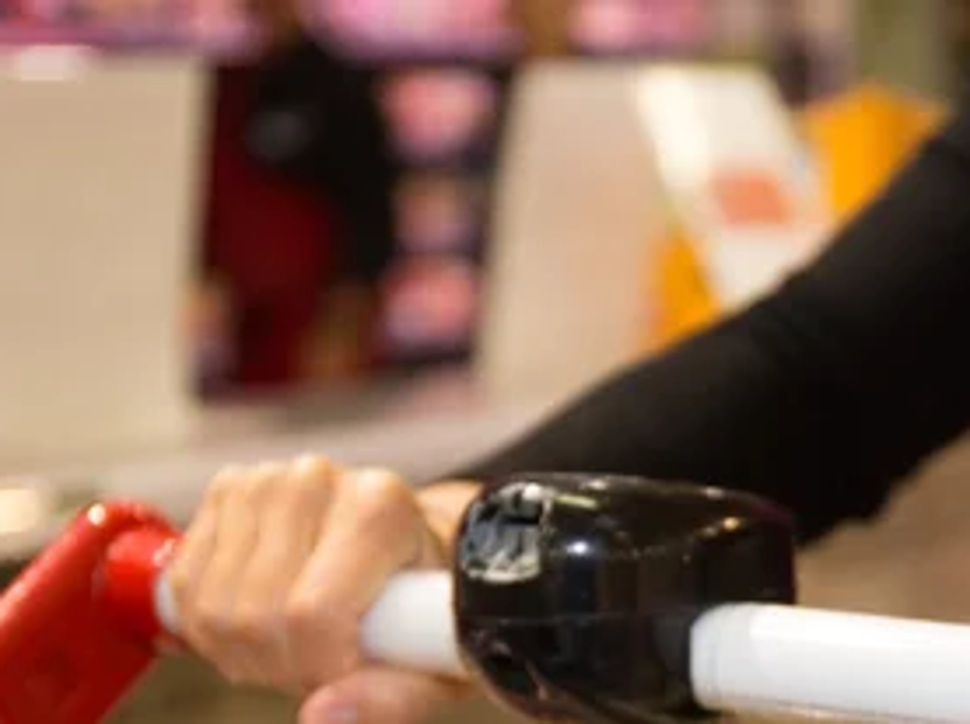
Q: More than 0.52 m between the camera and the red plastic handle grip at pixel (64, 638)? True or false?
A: true
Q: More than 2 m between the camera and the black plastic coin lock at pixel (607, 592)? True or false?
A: false
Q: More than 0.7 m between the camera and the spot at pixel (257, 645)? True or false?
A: true
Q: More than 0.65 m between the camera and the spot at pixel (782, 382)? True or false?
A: true
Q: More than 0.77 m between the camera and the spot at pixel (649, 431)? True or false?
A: true
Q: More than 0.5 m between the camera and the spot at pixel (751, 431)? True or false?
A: true
